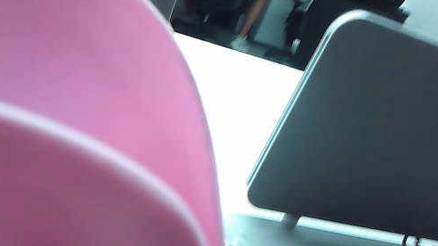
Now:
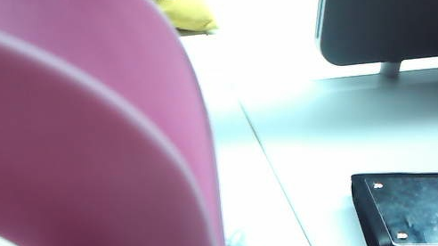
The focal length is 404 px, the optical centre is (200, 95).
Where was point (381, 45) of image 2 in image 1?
[289, 206]
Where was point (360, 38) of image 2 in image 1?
[276, 197]
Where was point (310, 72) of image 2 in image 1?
[233, 201]
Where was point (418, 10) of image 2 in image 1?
[322, 191]
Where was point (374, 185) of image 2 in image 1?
out of view
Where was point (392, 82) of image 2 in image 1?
[287, 232]
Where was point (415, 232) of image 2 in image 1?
out of view
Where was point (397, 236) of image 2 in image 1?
out of view
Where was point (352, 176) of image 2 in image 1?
out of view
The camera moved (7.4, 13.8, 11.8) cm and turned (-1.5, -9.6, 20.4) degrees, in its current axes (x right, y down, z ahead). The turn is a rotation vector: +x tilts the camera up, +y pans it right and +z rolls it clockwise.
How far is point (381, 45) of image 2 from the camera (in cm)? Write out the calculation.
In image 1: (289, 206)
Lens distortion: small
Corrected for the turn = (289, 206) rotated by (1.5, 9.6, -20.4) degrees = (395, 149)
Disparity in y = 149 - 45 = 104 px
Pixels from centre = 149 - 95 = 54 px
Depth = (focal length * move down - pixels from centre * move ahead) / disparity = (404 * 13.8 - 54 * 11.8) / 104 = (5575.2 - 637.2) / 104 = 4938 / 104 = 47.5 cm
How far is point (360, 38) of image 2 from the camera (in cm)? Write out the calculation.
In image 1: (276, 197)
Lens distortion: small
Corrected for the turn = (276, 197) rotated by (1.5, 9.6, -20.4) degrees = (378, 144)
Disparity in y = 144 - 38 = 106 px
Pixels from centre = 144 - 95 = 49 px
Depth = (focal length * move down - pixels from centre * move ahead) / disparity = (404 * 13.8 - 49 * 11.8) / 106 = (5575.2 - 578.2) / 106 = 4997 / 106 = 47.1 cm
